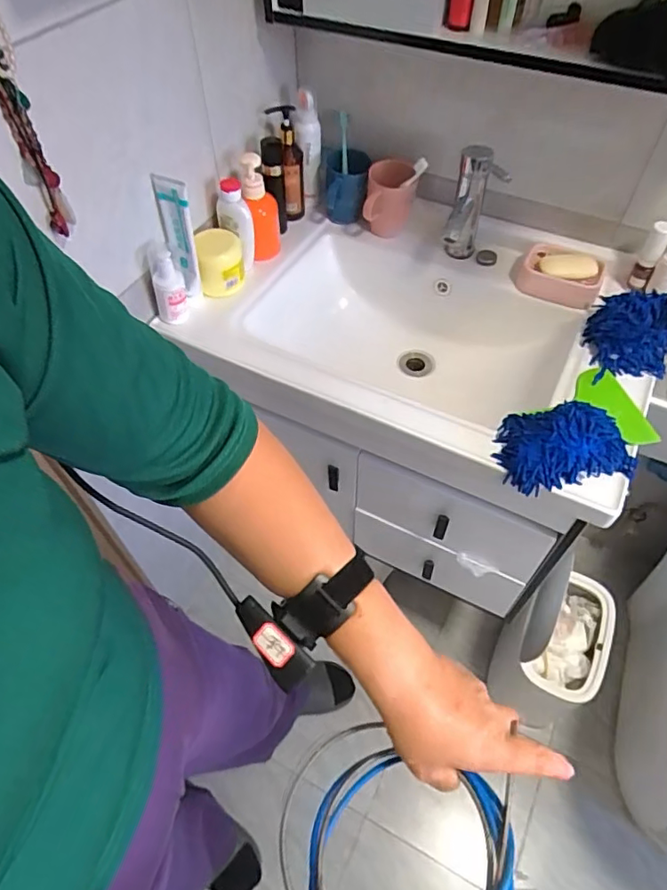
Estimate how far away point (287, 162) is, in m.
0.905
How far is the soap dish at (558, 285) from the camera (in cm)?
87.2
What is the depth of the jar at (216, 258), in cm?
87.9
